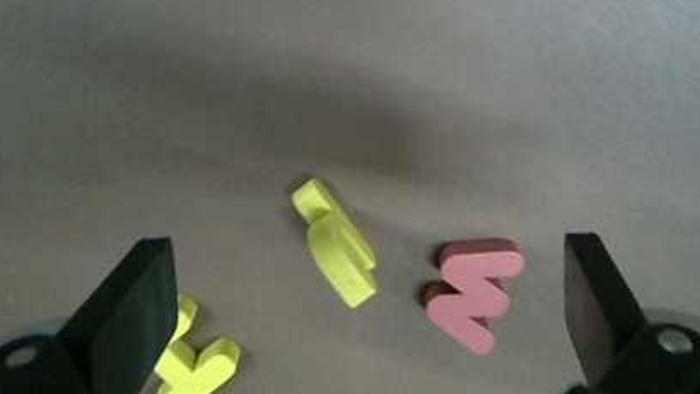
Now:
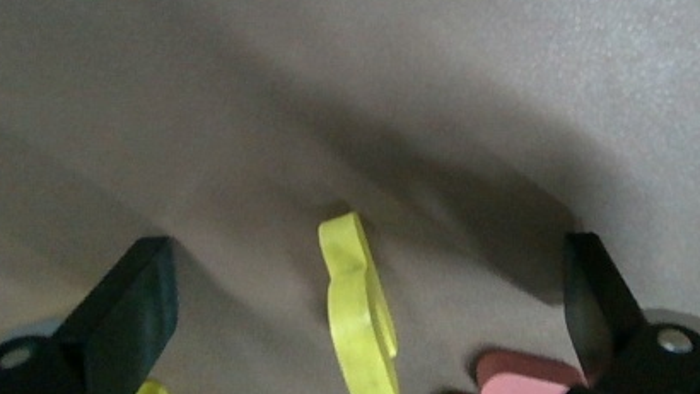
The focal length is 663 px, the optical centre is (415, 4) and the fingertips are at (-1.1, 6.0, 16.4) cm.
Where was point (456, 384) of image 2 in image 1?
[426, 276]
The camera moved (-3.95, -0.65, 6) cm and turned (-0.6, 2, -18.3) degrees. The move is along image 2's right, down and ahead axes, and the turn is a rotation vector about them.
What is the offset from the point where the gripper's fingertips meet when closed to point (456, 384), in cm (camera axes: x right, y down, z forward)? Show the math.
Match in image 1: (426, 276)
Lens distortion: small
With the camera's turn undone = (426, 276) rotated by (0.6, -2, 18.3) degrees = (319, 255)
Parallax in x = 319 - 456 = -137 px
Pixels from centre = 319 - 415 = -96 px
Depth = (focal length * move right - pixels from centre * move ahead) / parallax = (663 * (-3.95) - (-96) * 6) / (-137) = (-2618.85 - (-576)) / (-137) = -2042.85 / (-137) = 14.9 cm
Right of the camera = (x - centre x) * depth / focal length = (456 - 415) * 14.9 / 663 = 0.9 cm
Down from the camera = (y - centre y) * depth / focal length = (384 - 4) * 14.9 / 663 = 8.5 cm
From the fingertips = (right, down, depth) - fingertips = (0.9, 8.5, 14.9) - (-1.1, 6.0, 16.4) = (2.0, 2.5, -1.5) cm
Between the fingers? no
